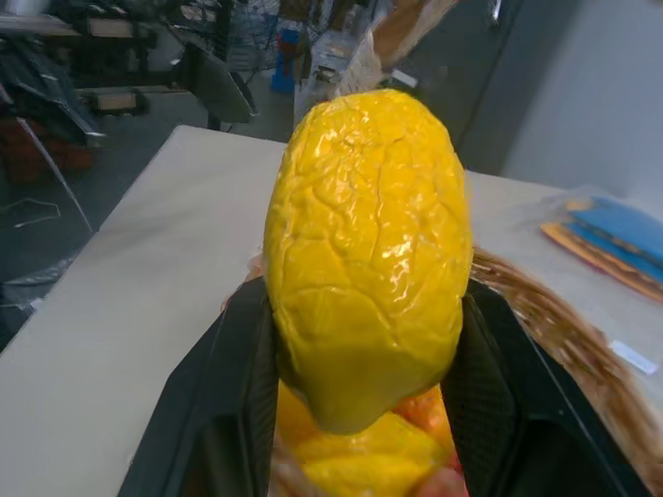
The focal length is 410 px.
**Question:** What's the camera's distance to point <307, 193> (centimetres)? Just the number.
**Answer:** 7.5

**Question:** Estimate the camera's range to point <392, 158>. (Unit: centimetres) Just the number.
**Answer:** 7.6

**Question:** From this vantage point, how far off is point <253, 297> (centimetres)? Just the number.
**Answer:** 7.5

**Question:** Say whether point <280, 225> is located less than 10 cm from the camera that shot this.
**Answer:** Yes.

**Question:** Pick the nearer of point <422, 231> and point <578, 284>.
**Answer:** point <422, 231>

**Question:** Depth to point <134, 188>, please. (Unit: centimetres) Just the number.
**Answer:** 43.3

